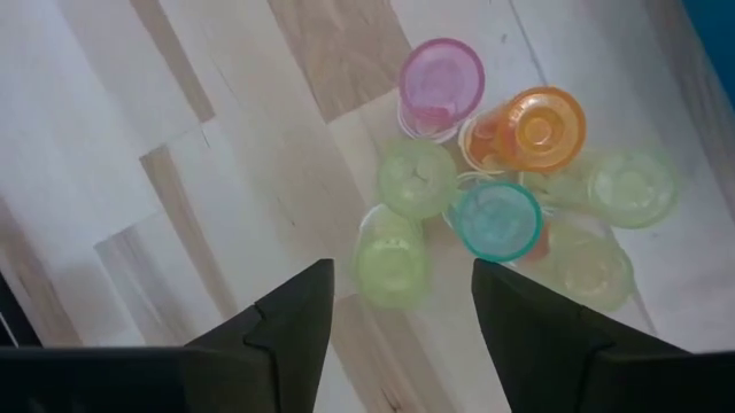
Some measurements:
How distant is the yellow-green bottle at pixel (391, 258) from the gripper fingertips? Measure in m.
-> 0.006m
